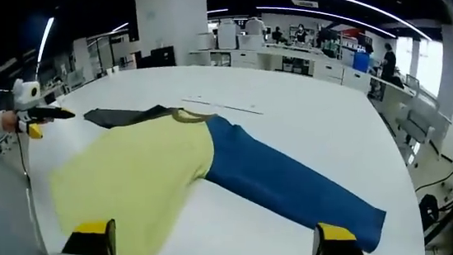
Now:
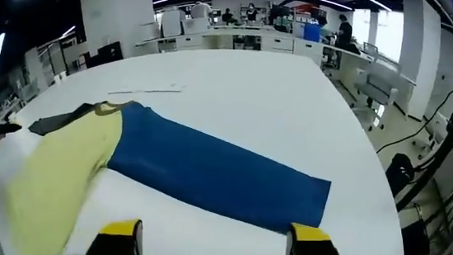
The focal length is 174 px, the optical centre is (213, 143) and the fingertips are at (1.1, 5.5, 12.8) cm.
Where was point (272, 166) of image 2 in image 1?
[344, 194]
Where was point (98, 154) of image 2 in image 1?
[196, 164]
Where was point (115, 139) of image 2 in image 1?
[209, 152]
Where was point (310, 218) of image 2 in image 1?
[371, 239]
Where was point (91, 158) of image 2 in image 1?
[187, 166]
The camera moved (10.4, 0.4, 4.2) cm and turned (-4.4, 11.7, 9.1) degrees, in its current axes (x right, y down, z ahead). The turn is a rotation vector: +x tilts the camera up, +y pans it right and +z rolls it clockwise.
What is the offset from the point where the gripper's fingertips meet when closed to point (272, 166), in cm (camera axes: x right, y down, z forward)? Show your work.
In image 1: (344, 194)
Lens distortion: too large to triangulate
Estimated depth: about 22.0 cm
Right of the camera: about 7.8 cm
Down from the camera: about 3.1 cm
Offset = (right, down, depth) - fingertips = (7.8, 3.1, 22.0) - (1.1, 5.5, 12.8) = (6.7, -2.4, 9.2) cm
Between the fingers? no
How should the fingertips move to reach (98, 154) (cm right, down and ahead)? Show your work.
In image 1: (196, 164)
Lens distortion: too large to triangulate
Estimated depth: about 25.1 cm
Right of the camera: about -19.7 cm
Down from the camera: about 2.0 cm
Offset = (right, down, depth) - fingertips = (-19.7, 2.0, 25.1) - (1.1, 5.5, 12.8) = (-20.8, -3.5, 12.3) cm
Between the fingers? no
